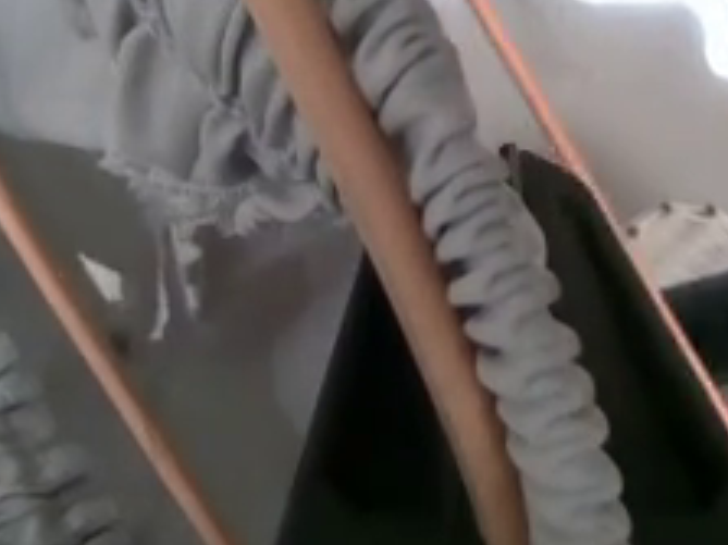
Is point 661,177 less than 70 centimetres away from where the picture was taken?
no

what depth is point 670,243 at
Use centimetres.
81 centimetres

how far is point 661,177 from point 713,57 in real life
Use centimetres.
18 centimetres

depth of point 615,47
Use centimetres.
127 centimetres

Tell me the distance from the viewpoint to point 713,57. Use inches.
52 inches

